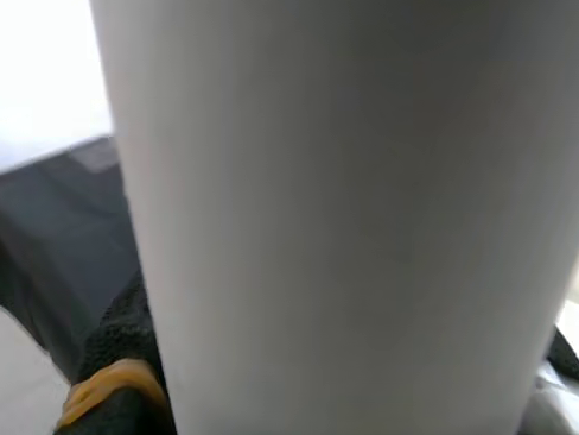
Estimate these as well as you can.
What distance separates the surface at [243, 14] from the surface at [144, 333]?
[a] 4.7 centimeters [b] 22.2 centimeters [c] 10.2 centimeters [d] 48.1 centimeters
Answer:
[a]
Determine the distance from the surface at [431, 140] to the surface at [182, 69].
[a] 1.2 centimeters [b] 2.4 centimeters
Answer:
[b]
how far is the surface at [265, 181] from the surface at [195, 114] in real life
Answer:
0.9 centimeters
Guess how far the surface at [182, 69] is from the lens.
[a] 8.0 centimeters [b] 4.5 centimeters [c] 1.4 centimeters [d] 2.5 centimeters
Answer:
[b]
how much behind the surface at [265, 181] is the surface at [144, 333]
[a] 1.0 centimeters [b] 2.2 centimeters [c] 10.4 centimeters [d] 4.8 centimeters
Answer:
[b]
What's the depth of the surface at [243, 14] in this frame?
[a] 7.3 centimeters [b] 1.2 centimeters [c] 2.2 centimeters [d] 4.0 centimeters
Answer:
[d]
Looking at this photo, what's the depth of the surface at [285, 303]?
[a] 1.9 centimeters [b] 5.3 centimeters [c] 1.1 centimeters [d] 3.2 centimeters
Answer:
[b]
